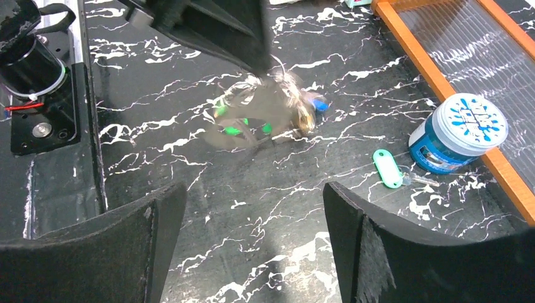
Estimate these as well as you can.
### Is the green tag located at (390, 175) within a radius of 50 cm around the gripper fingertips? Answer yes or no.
Yes

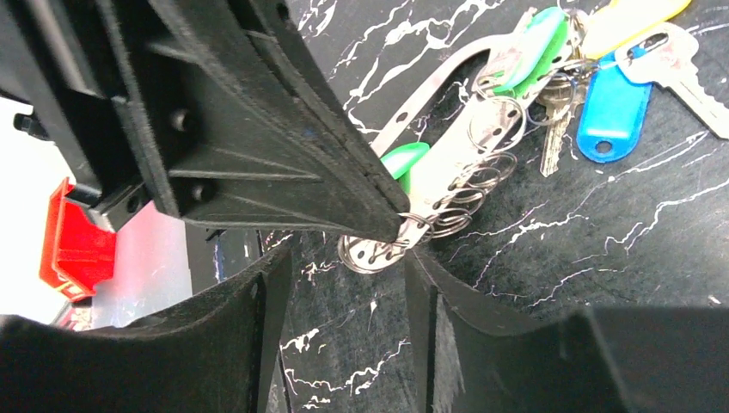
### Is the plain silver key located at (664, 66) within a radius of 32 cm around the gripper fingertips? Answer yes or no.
Yes

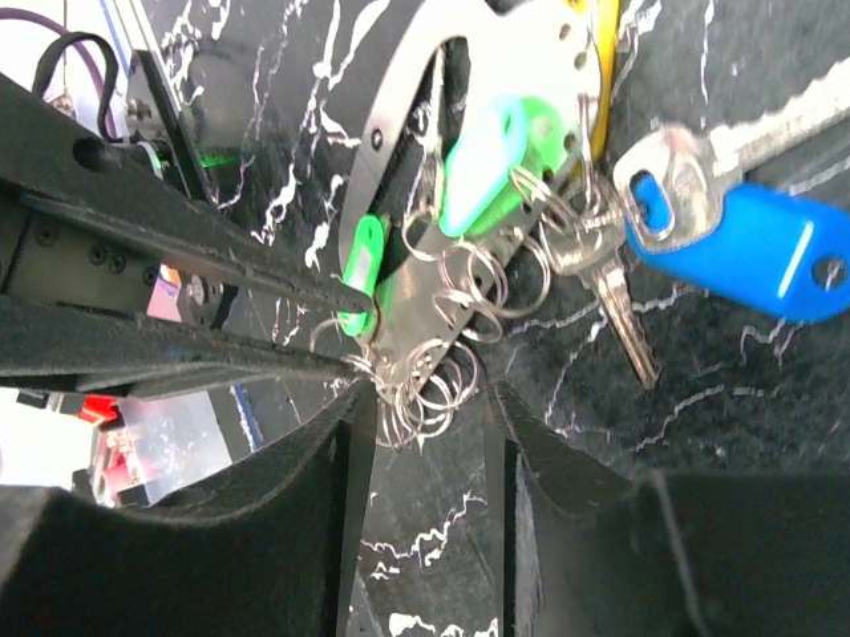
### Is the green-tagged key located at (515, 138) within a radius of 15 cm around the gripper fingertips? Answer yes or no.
Yes

